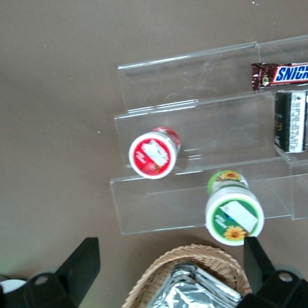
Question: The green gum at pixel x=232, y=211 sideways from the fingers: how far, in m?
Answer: Right: 0.051 meters

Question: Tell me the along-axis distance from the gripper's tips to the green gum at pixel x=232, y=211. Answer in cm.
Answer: Approximately 7.7 centimeters

